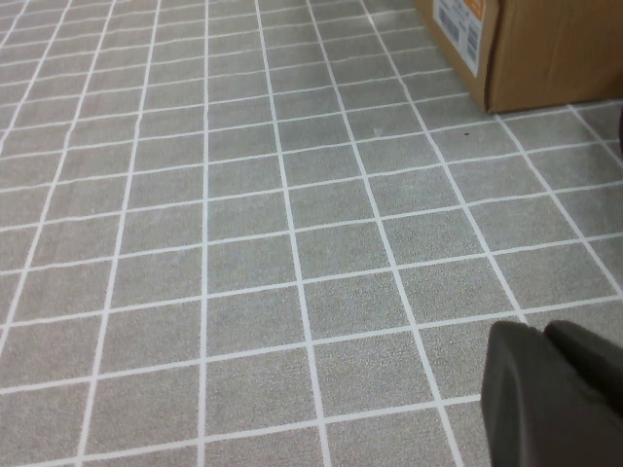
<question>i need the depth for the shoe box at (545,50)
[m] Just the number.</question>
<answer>0.359</answer>
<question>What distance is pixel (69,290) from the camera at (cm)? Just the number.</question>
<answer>30.6</answer>
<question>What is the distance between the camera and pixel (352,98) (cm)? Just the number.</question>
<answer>42.4</answer>
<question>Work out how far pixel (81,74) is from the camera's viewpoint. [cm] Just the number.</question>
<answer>49.1</answer>
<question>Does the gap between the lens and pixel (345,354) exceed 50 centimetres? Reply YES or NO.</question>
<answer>NO</answer>
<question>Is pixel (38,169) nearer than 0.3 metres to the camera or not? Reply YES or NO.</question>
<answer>NO</answer>
